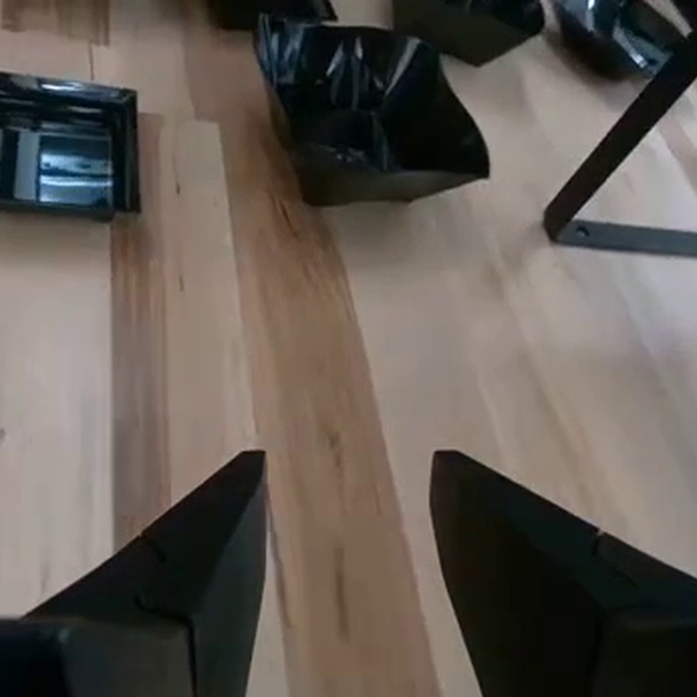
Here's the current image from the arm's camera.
The lateral correction needed for the square dish at pixel (39, 142) is to the left.
In the gripper's own frame, the square dish at pixel (39, 142)'s up/down displacement from the approach line is 0.048 metres up.
